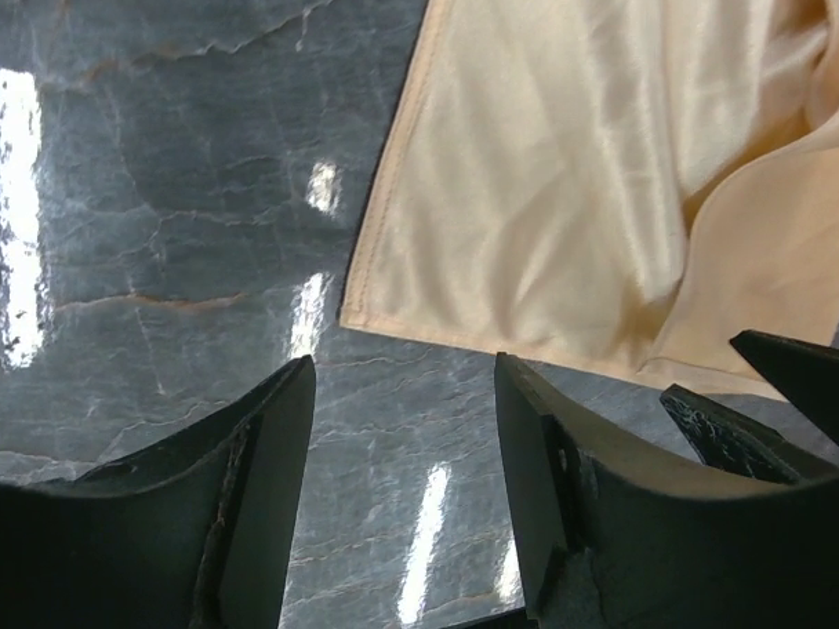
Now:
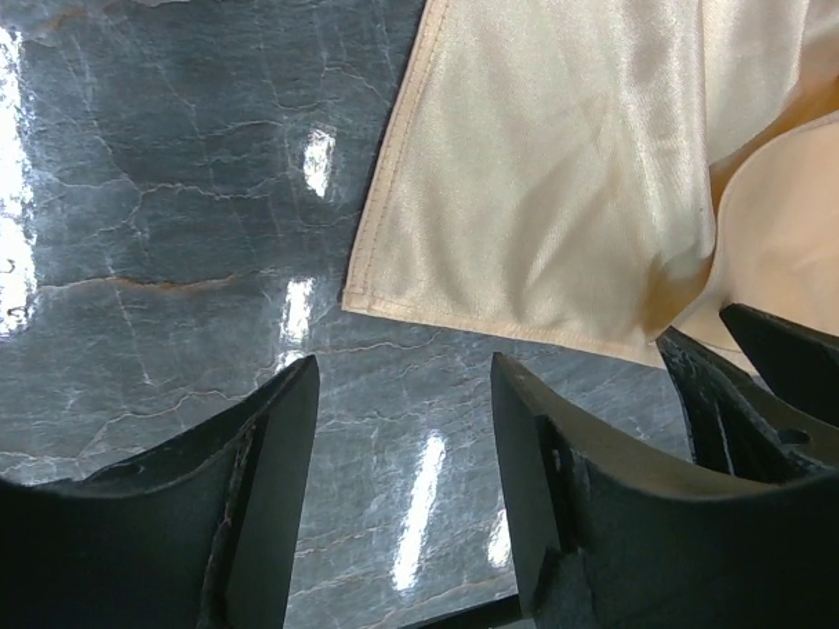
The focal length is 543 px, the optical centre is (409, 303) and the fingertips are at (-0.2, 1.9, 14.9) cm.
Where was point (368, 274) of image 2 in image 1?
[364, 293]
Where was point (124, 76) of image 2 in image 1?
[149, 118]
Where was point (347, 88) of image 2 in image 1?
[344, 126]
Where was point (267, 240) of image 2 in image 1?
[271, 262]
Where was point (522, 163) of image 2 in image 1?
[505, 192]
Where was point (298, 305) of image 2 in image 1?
[300, 321]
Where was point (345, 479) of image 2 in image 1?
[344, 488]
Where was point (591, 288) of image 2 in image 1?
[574, 309]
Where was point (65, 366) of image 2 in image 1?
[87, 376]
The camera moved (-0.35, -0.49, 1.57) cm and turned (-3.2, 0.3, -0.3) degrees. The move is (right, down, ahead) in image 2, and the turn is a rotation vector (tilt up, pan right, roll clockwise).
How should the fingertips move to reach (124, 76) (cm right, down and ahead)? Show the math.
Same point in image 1: (149, 118)
Lens distortion: small
Corrected for the turn = (149, 118) rotated by (3.2, -0.3, 0.3) degrees = (141, 82)
Parallax in x = 141 - 124 = 17 px
Pixels from centre = 141 - 409 = -268 px
Depth = (focal length * move right - pixels from centre * move ahead) / parallax = (543 * (-0.35) - (-268) * 1.57) / 17 = (-190.05 - (-420.76)) / 17 = 230.71 / 17 = 13.6 cm
Right of the camera = (x - centre x) * depth / focal length = (124 - 409) * 13.6 / 543 = -7.1 cm
Down from the camera = (y - centre y) * depth / focal length = (76 - 303) * 13.6 / 543 = -5.7 cm
From the fingertips = (right, down, depth) - fingertips = (-7.1, -5.7, 13.6) - (-0.2, 1.9, 14.9) = (-6.9, -7.6, -1.3) cm
Between the fingers? no
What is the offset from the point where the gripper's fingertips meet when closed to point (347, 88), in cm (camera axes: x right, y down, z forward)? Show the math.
Same point in image 1: (344, 126)
Lens distortion: small
Corrected for the turn = (344, 126) rotated by (3.2, -0.3, 0.3) degrees = (341, 91)
Parallax in x = 341 - 347 = -6 px, too small to triangulate
Depth by eye: about 15.5 cm
Right of the camera = (x - centre x) * depth / focal length = (347 - 409) * 15.5 / 543 = -1.8 cm
Down from the camera = (y - centre y) * depth / focal length = (88 - 303) * 15.5 / 543 = -6.1 cm
From the fingertips = (right, down, depth) - fingertips = (-1.8, -6.1, 15.5) - (-0.2, 1.9, 14.9) = (-1.6, -8.0, 0.6) cm
Between the fingers? no
